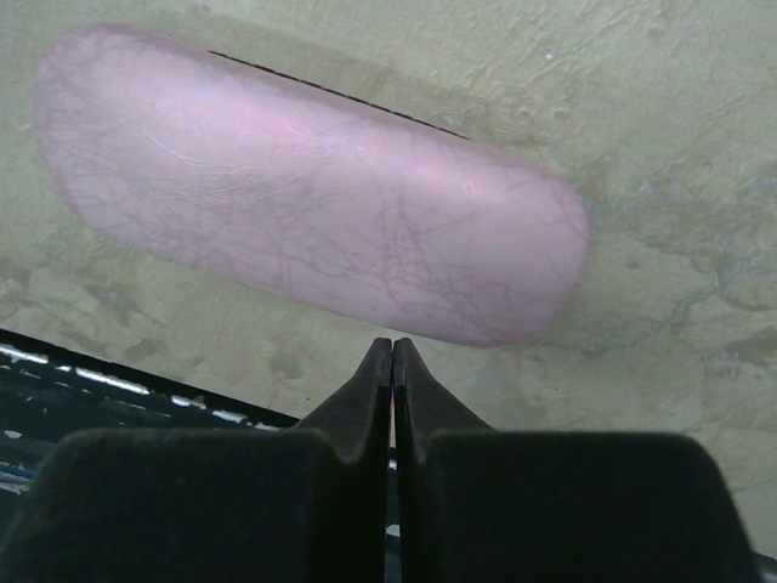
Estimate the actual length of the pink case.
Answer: 0.152 m.
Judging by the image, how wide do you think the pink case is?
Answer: 0.057 m.
